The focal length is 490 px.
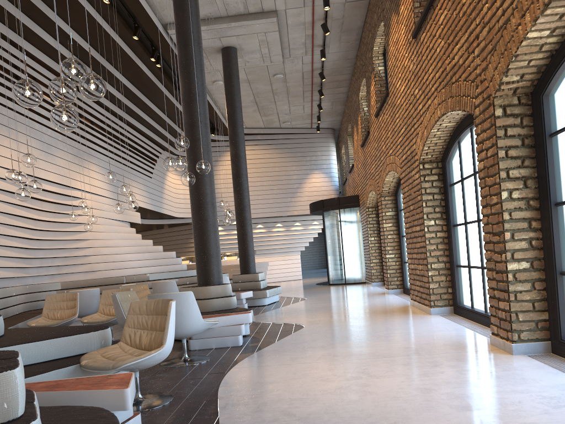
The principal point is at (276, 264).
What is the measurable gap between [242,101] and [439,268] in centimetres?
1068

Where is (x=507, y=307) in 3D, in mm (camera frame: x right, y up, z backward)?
(2017, -371, -4246)

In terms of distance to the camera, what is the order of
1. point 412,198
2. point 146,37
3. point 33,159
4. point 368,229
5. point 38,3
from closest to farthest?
point 33,159
point 412,198
point 38,3
point 146,37
point 368,229

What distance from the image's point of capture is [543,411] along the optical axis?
9.21 ft

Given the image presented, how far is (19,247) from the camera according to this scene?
894cm

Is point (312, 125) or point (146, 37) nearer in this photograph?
point (146, 37)

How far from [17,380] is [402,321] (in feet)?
18.5

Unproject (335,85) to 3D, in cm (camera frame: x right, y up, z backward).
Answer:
(179, 549, -1489)

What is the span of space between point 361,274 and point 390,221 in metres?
4.57

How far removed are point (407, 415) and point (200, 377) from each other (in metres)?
2.09

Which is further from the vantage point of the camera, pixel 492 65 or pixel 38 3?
pixel 38 3

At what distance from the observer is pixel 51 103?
32.1 feet

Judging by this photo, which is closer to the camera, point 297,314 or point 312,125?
point 297,314

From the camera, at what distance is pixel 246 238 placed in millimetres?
11346

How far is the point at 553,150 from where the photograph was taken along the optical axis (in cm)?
399

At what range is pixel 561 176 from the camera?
390cm

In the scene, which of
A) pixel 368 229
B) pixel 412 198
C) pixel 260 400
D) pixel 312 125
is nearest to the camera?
pixel 260 400

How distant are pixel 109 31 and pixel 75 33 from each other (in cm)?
65

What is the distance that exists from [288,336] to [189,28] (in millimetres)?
4541

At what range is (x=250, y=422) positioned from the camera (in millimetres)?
3051

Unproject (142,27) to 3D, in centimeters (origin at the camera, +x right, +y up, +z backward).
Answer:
(-283, 497, -1020)

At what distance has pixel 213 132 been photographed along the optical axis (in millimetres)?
17851

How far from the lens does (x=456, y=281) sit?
6.86 metres
